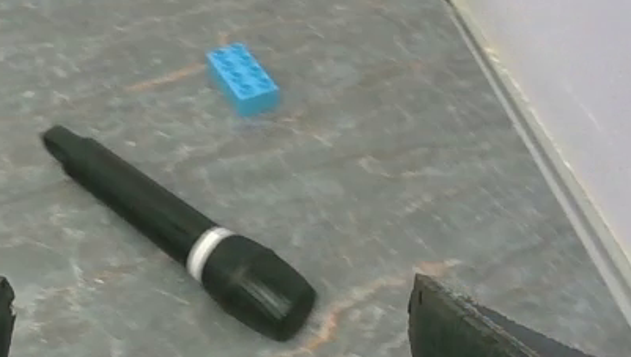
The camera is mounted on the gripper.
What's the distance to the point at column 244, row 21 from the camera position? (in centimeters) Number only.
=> 61.3
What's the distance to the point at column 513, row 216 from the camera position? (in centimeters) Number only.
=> 48.0
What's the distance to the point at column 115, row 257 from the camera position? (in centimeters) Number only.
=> 42.4
